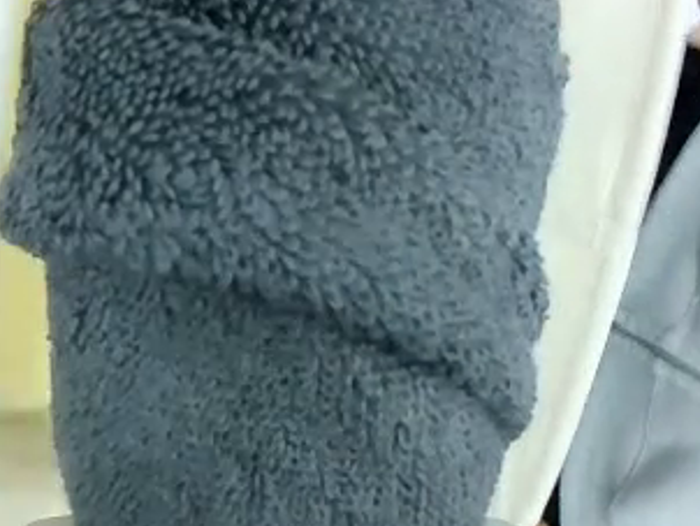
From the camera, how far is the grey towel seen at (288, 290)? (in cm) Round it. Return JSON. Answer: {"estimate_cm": 8}
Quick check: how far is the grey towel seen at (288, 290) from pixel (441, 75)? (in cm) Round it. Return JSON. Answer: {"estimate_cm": 3}
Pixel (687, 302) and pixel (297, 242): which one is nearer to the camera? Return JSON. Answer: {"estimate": "pixel (297, 242)"}
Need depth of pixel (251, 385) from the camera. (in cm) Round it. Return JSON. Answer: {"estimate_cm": 9}
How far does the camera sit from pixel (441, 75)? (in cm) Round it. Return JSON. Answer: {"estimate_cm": 9}
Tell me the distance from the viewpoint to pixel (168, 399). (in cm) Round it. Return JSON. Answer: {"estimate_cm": 9}
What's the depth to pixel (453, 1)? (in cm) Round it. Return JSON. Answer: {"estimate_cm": 9}
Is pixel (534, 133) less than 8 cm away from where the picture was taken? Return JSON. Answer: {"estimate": false}
